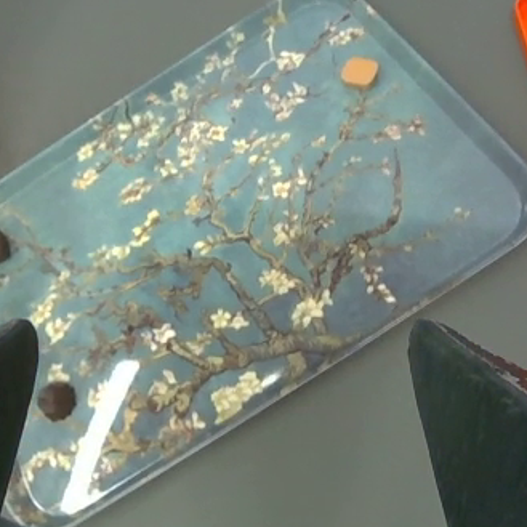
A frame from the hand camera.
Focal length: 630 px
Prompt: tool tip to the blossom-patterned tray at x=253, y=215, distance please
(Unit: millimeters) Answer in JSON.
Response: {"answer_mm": 354}

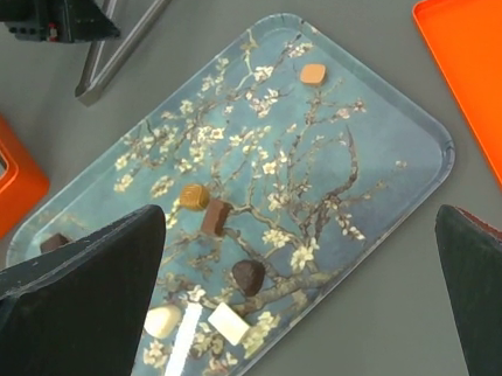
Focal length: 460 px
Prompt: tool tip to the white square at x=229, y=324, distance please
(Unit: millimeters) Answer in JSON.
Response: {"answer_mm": 306}

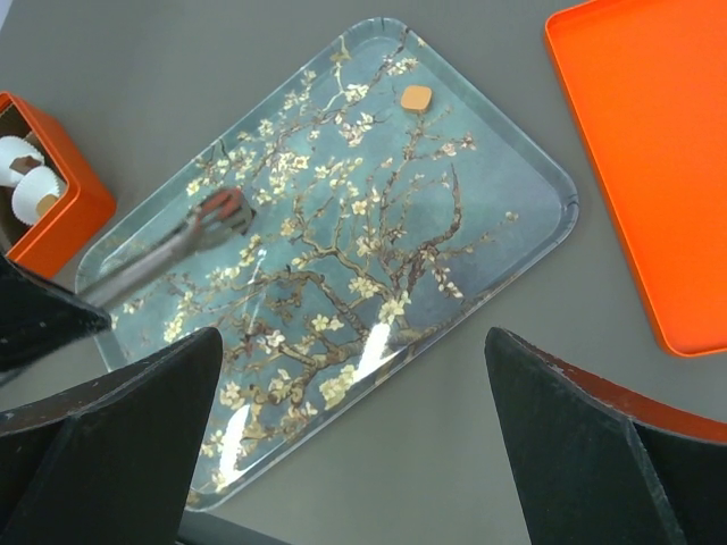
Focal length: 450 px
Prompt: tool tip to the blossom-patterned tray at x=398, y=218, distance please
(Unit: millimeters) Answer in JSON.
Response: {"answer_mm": 272}

